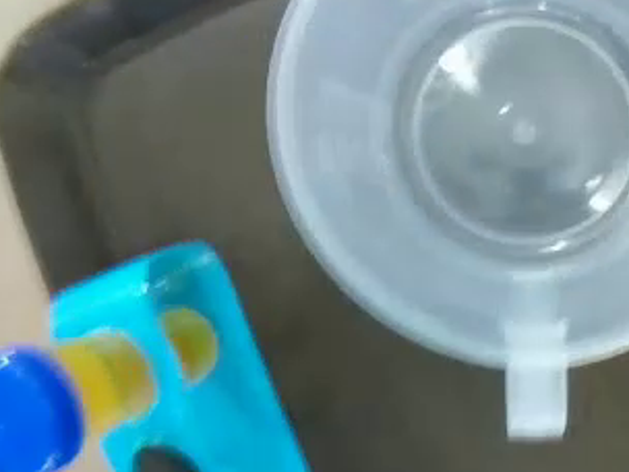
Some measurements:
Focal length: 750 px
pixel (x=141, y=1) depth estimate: 256mm
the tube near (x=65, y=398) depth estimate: 173mm
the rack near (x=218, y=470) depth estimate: 223mm
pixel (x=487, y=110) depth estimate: 240mm
